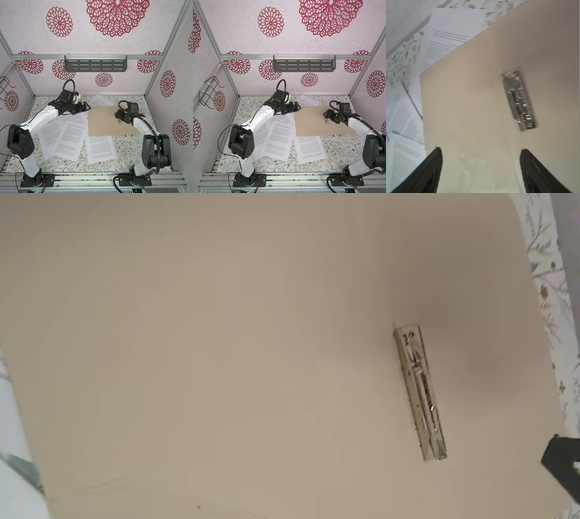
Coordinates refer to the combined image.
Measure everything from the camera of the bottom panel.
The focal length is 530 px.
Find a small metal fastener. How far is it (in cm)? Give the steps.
Position in the image: (420, 393)
Edge pixels: (405, 326), (436, 460)
Apparent size = √((436 − 405)² + (460 − 326)²) = 138 px
True size ≈ 10.3 cm
Depth = focal length × true size ÷ apparent size = 530 × 10.3 ÷ 138 = 39.6 cm
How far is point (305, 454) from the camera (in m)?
0.349
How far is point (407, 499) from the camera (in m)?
0.403
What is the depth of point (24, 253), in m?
0.258
